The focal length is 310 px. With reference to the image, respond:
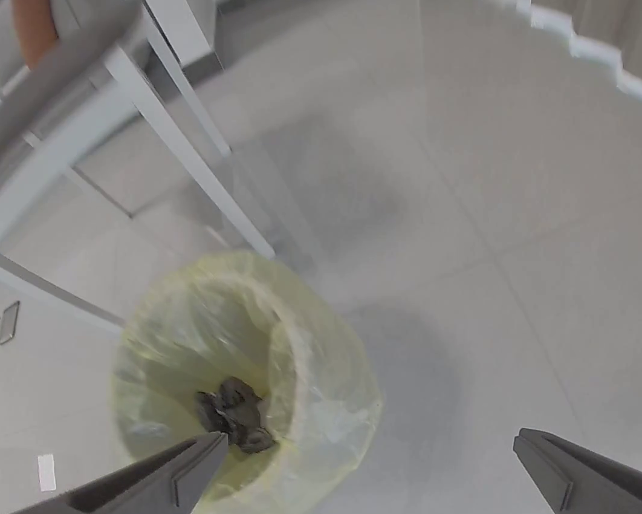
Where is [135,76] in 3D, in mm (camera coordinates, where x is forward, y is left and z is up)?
(297, 206, 196)

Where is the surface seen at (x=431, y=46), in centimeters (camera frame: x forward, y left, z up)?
(86.0, -32.9, 68.1)

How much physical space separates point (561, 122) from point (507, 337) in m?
0.564

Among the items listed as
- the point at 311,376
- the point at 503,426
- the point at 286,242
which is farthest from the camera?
the point at 286,242

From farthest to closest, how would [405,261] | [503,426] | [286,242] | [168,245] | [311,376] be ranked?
1. [168,245]
2. [286,242]
3. [405,261]
4. [503,426]
5. [311,376]

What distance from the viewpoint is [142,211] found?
83.4cm

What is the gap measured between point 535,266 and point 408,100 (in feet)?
1.727

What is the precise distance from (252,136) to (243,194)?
0.209m

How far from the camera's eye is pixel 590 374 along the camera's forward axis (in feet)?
1.168

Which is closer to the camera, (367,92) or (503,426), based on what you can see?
(503,426)

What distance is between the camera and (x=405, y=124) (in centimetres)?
70.5

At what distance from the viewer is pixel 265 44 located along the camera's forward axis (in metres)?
1.150

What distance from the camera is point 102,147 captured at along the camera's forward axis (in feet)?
3.781

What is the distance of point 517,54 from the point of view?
756 mm

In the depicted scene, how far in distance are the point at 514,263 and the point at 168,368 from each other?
1.772 ft

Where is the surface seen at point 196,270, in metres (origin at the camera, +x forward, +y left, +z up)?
(0.325, 0.132, -0.013)

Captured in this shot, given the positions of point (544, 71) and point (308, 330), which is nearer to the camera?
point (308, 330)

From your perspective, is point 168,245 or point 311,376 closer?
point 311,376

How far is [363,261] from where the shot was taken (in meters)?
0.563

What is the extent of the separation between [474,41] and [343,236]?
832 mm

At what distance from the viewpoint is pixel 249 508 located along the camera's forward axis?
21.0 centimetres

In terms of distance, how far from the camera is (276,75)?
980 mm

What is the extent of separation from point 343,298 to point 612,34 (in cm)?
113.4
